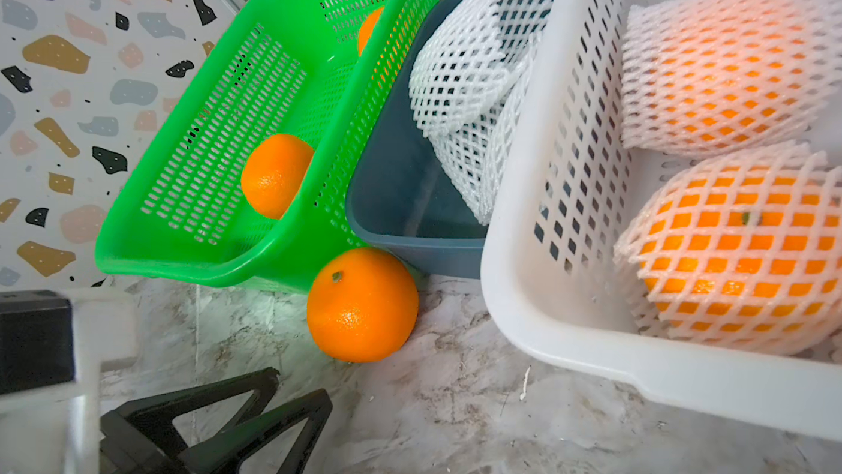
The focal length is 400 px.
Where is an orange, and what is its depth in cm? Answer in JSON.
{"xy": [363, 294], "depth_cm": 25.1}
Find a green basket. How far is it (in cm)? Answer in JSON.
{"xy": [283, 77], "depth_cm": 48.3}
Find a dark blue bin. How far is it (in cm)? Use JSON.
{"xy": [407, 212], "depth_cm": 32.2}
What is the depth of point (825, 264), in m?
0.142
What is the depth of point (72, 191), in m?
0.560
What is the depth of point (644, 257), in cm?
17.1
